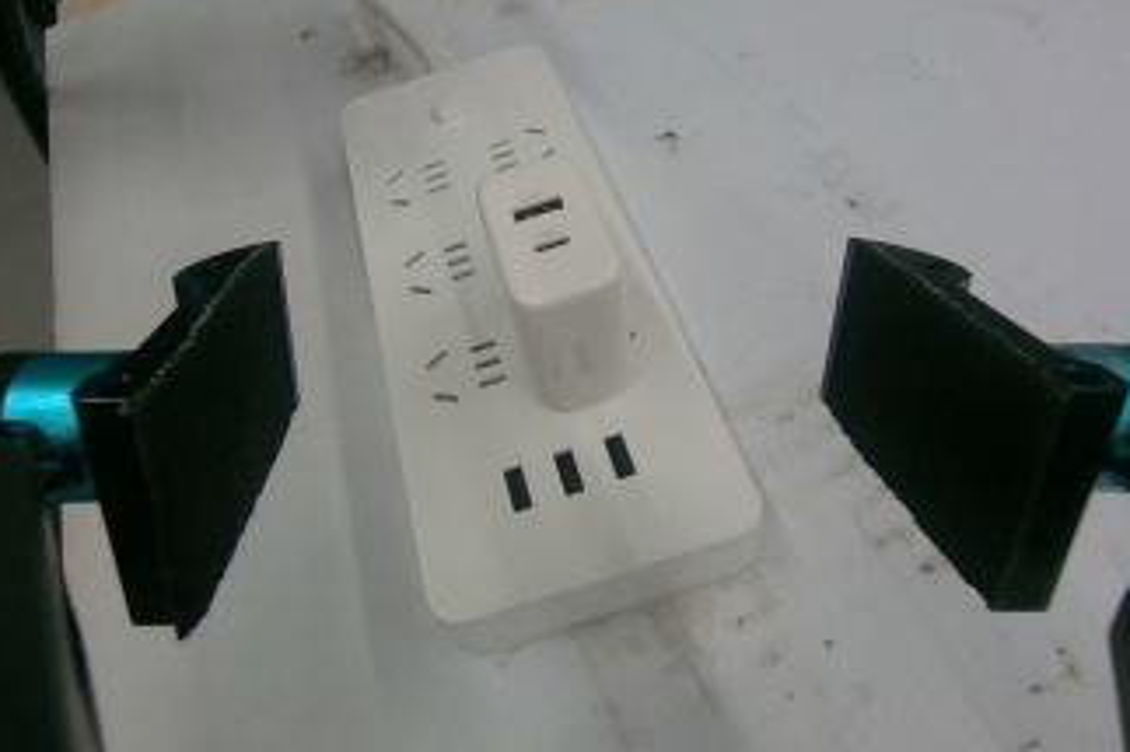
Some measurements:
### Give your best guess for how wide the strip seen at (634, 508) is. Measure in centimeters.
Approximately 8.6 centimeters.

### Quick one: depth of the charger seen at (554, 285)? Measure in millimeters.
Depth: 176 millimeters.

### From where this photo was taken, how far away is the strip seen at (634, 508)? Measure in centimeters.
Maybe 18.9 centimeters.

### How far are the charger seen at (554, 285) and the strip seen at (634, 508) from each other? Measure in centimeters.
About 6.0 centimeters.

